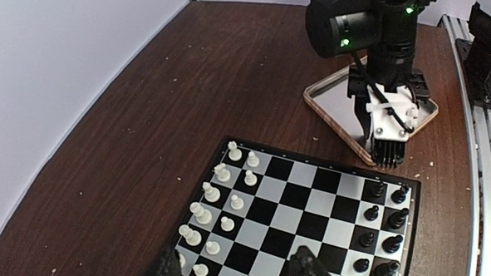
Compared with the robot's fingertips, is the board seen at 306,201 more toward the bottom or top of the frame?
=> The board seen at 306,201 is closer to the top edge than the robot's fingertips.
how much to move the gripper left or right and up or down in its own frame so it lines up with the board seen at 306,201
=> Move the gripper 8.7 centimetres right and 14.0 centimetres down.
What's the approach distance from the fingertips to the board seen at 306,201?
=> Around 18.6 centimetres forward.
